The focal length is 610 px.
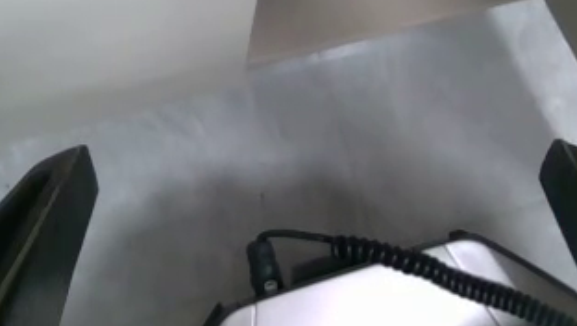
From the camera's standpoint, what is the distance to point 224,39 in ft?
1.707

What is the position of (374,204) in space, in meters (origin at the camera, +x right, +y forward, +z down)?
(0.109, 0.770, 0.053)

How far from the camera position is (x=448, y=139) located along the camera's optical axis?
80.2cm

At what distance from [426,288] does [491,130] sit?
1.232 feet

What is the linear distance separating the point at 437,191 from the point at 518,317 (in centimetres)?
28.6

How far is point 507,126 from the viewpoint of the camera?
2.686 feet

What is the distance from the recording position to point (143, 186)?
0.727 metres

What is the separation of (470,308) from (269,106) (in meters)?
0.369

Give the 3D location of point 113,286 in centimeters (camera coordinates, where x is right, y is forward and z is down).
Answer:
(-20.7, 70.6, 14.6)

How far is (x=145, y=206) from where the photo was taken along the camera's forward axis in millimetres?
725

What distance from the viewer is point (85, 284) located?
70.2 centimetres

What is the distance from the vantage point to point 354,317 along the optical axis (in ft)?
1.625

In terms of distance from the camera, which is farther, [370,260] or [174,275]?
[174,275]

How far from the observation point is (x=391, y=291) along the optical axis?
0.500 m

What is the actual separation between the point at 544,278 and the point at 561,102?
0.378 meters

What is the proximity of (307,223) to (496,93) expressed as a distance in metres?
0.316

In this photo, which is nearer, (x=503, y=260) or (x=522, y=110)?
(x=503, y=260)

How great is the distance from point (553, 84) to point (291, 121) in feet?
1.223

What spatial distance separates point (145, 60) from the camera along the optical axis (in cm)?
50.8

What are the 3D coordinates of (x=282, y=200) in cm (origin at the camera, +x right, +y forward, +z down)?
(-0.8, 75.4, 4.7)

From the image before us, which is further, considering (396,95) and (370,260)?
(396,95)
